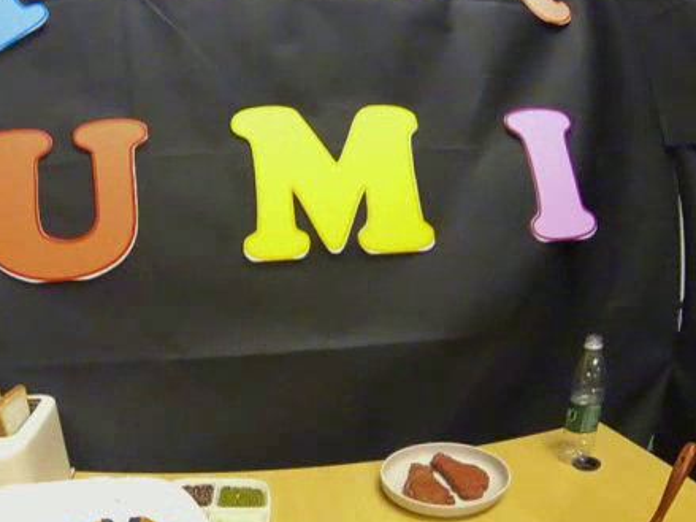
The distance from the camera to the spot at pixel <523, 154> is 0.908 m.
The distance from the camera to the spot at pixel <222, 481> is 0.642 m.
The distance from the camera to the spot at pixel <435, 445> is 0.743 m.
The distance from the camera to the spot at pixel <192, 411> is 0.725 m.
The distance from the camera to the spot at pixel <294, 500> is 0.613 m.
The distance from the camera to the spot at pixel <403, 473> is 0.672 m.
